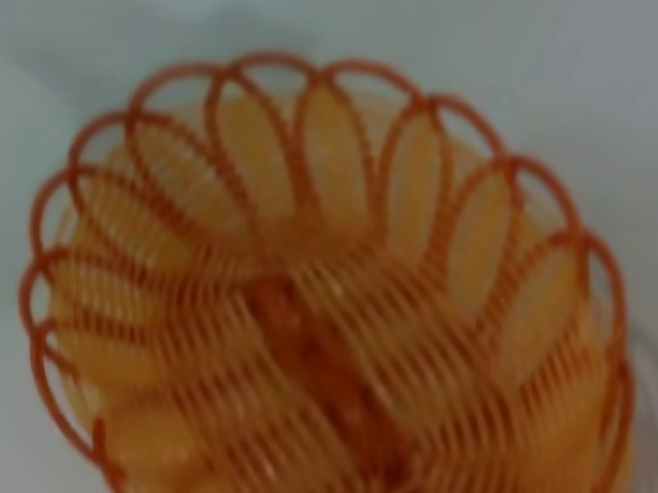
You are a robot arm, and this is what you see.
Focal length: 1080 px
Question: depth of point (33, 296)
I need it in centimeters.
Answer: approximately 35.6 cm

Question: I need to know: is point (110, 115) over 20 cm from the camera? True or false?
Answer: true

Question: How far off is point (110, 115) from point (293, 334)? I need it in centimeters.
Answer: approximately 14.3 cm

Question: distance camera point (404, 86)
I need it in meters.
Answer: approximately 0.373 m

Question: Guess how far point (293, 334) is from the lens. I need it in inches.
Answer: approximately 11.6 in

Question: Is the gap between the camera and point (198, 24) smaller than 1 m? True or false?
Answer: true

